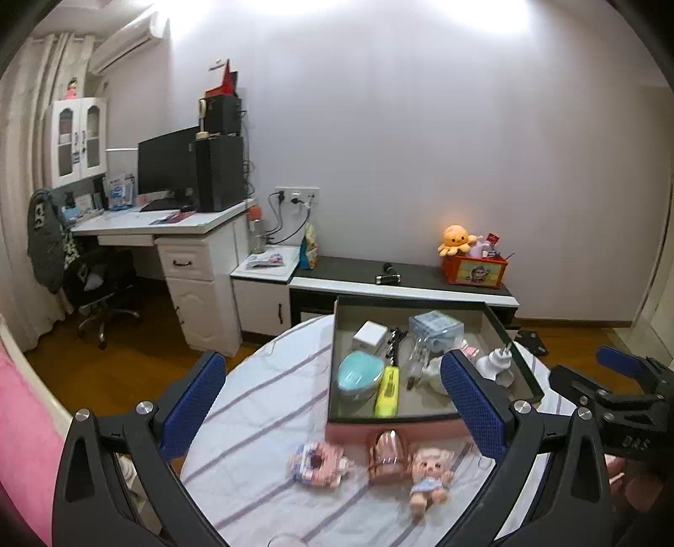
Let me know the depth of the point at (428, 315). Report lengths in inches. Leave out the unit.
16.5
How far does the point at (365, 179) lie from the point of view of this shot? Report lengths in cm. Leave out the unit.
131.5
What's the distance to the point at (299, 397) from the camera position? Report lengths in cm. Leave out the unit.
31.4
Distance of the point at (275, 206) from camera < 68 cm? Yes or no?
no
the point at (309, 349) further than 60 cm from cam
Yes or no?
no
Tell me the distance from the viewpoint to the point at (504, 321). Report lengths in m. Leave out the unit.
1.144
